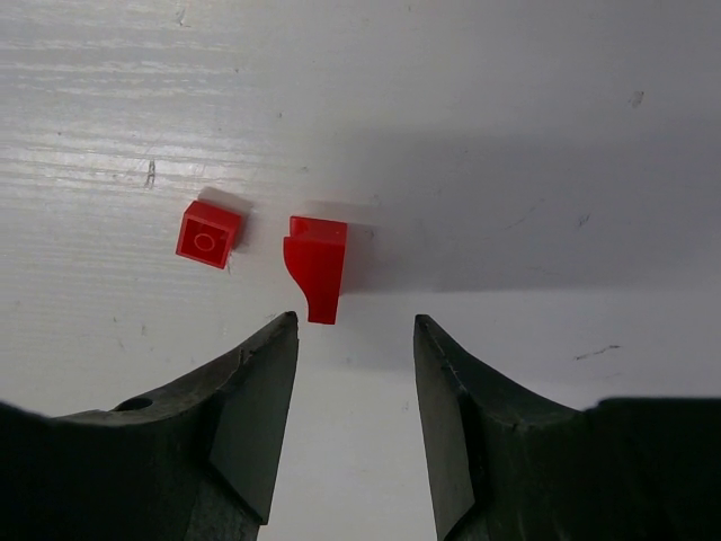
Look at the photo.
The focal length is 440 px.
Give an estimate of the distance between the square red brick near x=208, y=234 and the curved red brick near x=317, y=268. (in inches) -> 1.4
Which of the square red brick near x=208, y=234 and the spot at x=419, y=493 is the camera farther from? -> spot at x=419, y=493
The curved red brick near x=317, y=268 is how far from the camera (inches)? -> 5.6
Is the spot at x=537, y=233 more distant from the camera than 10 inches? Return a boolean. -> False
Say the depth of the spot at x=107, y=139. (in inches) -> 5.2
